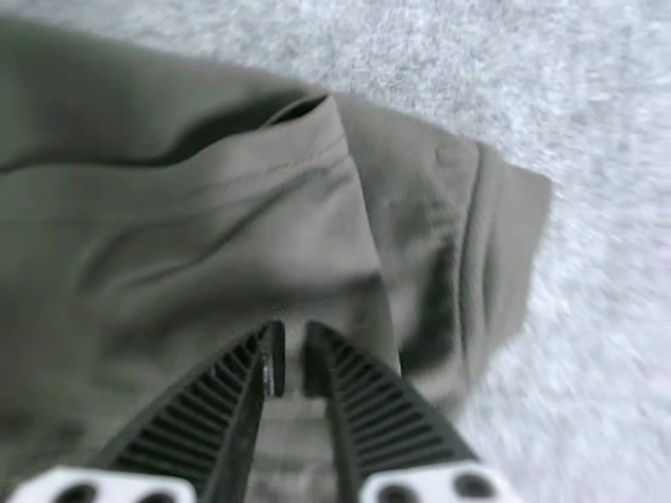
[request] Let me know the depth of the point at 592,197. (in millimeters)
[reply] Somewhere near 162 mm.
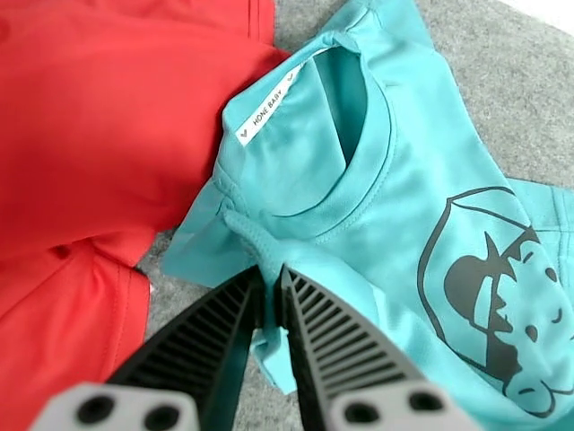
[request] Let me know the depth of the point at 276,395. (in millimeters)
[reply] Somewhere near 218 mm.
